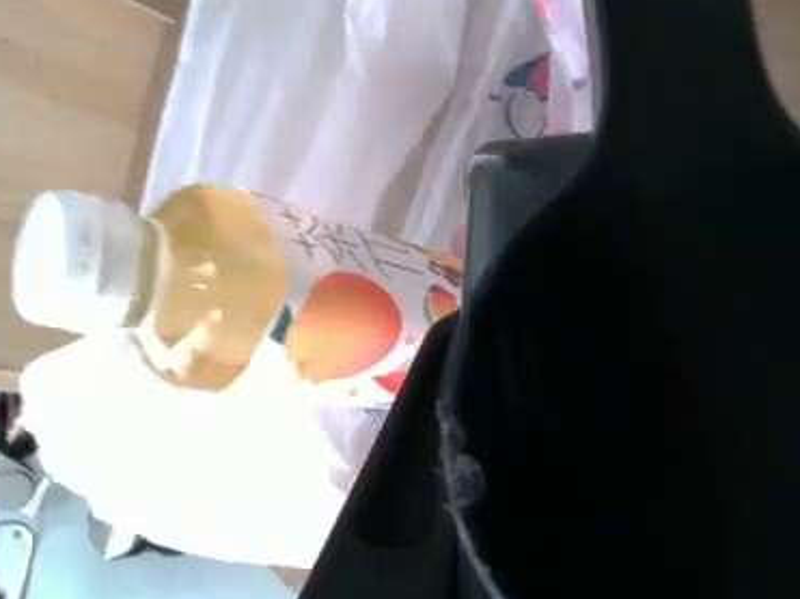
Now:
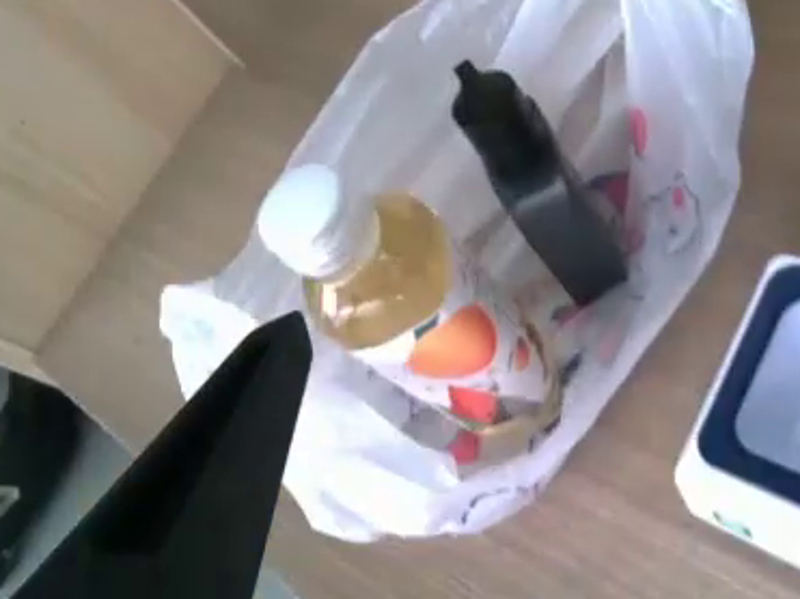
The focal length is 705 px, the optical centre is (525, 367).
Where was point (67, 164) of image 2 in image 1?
[37, 189]
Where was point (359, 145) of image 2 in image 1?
[224, 113]
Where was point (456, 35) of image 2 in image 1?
out of view
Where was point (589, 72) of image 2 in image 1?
out of view
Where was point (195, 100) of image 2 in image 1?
[139, 78]
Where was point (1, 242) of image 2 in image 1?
[5, 285]
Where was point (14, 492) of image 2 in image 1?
hidden
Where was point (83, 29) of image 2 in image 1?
out of view
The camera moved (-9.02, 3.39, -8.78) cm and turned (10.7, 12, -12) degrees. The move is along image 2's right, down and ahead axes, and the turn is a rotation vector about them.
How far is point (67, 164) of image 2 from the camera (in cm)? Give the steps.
In image 1: (37, 189)
Lens distortion: small
Corrected for the turn = (37, 189) rotated by (-10.7, -12, 12) degrees = (-145, 178)
Parallax in x = -145 − 67 = -212 px
Pixels from centre = -145 − 525 = -670 px
Depth = (focal length × move right − pixels from centre × move ahead) ÷ parallax = (705 × (-9.02) − (-670) × (-8.78)) ÷ (-212) = (-6359.1 − 5882.6) ÷ (-212) = -12241.7 ÷ (-212) = 57.7 cm
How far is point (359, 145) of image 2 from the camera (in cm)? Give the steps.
In image 1: (224, 113)
Lens distortion: small
Corrected for the turn = (224, 113) rotated by (-10.7, -12, 12) degrees = (107, 160)
Parallax in x = 107 − 359 = -252 px
Pixels from centre = 107 − 525 = -418 px
Depth = (focal length × move right − pixels from centre × move ahead) ÷ parallax = (705 × (-9.02) − (-418) × (-8.78)) ÷ (-252) = (-6359.1 − 3670.04) ÷ (-252) = -10029.14 ÷ (-252) = 39.8 cm
